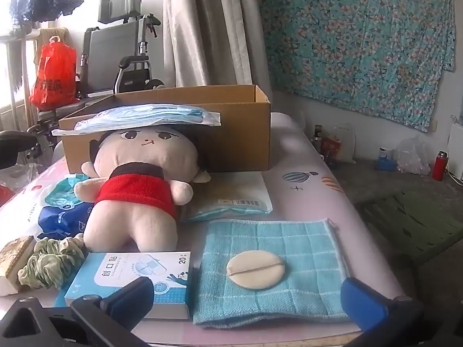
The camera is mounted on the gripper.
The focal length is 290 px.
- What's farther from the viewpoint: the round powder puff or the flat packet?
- The flat packet
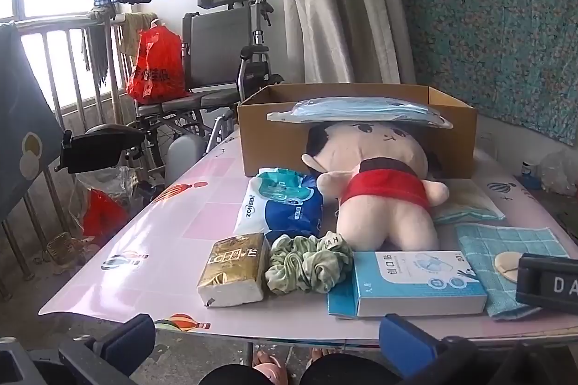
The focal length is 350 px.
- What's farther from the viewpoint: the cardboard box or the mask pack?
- The cardboard box
